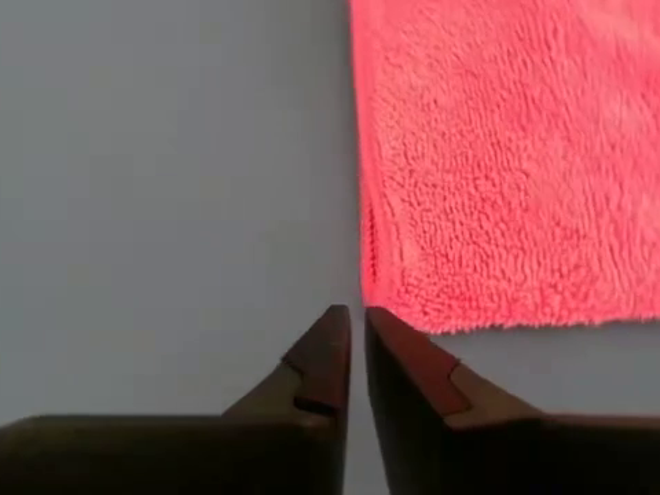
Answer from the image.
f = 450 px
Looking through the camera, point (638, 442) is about 3.5 centimeters away.
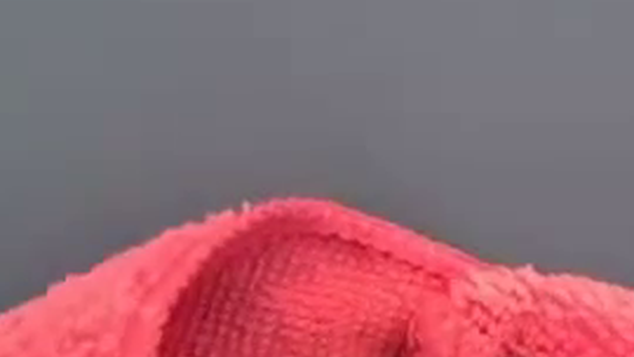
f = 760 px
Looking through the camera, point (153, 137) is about 12.8 centimeters away.
